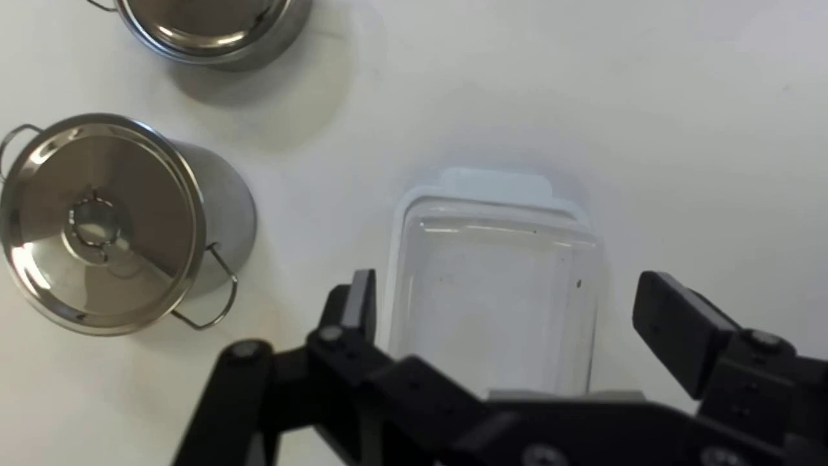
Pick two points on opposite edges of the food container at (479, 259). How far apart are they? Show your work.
Actual span ≈ 12.4 cm
Edges: (387, 270), (601, 297)
Apparent span = √((601 − 387)² + (297 − 270)²) = 216 px
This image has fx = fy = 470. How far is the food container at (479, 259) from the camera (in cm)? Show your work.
Distance from the camera = focal length × actual span / apparent span = 470 × 12.4 / 216 = 27.0 cm
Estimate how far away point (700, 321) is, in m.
0.127
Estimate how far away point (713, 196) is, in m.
0.262
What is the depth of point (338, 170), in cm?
28.1
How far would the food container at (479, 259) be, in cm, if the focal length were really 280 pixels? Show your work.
Distance from the camera = focal length × actual span / apparent span = 280 × 12.4 / 216 = 16.1 cm
